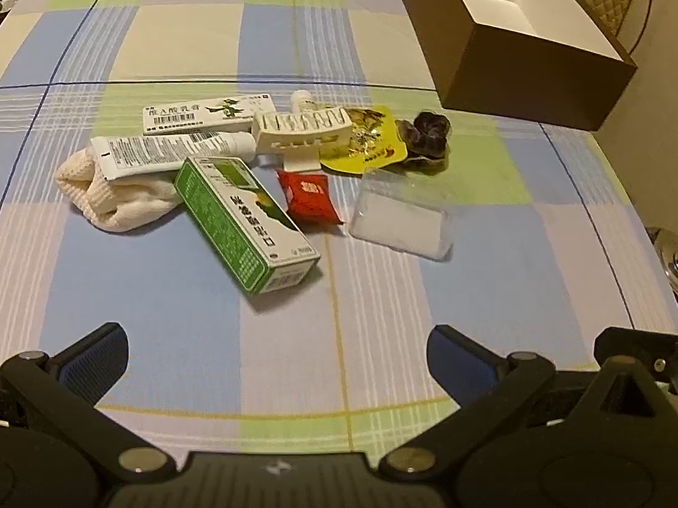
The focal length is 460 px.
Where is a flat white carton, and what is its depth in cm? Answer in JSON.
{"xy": [207, 115], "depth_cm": 41.4}
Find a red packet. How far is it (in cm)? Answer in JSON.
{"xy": [310, 196], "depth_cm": 36.5}
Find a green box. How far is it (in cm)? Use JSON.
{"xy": [245, 221], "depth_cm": 31.5}
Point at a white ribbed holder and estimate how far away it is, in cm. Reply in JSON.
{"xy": [302, 131], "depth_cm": 38.7}
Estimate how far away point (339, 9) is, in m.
0.599
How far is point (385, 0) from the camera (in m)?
0.631
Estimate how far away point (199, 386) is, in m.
0.292
